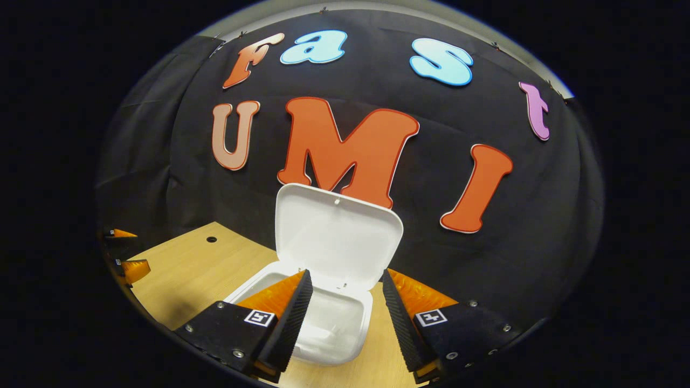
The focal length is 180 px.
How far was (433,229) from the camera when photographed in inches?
17.69

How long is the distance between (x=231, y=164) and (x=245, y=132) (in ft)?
0.544

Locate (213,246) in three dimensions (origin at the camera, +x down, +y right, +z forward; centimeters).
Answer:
(24.5, -61.0, 59.3)

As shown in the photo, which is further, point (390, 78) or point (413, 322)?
point (390, 78)

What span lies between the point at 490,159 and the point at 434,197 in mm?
207

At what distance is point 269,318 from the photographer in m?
0.061

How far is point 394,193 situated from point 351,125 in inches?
8.85

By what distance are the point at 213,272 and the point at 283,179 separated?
495mm

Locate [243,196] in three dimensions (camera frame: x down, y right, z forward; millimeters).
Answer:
(-9, -414, 607)

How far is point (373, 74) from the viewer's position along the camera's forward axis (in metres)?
0.326

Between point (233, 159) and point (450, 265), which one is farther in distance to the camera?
point (233, 159)

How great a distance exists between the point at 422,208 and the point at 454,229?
0.438ft

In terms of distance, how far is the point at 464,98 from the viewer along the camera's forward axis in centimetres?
28.8

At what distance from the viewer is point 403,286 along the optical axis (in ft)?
0.362

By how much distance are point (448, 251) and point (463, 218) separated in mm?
140

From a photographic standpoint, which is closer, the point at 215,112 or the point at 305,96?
the point at 305,96

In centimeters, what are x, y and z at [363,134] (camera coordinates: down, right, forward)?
(-17.6, 4.1, 38.9)

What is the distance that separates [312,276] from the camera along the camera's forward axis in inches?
11.28

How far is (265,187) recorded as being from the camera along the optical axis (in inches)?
21.60

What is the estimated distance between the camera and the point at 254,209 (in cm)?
61.5

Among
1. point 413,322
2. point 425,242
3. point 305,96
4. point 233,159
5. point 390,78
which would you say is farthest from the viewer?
point 233,159

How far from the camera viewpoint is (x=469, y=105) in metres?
0.291

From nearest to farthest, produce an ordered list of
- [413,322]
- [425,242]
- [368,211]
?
[413,322]
[368,211]
[425,242]
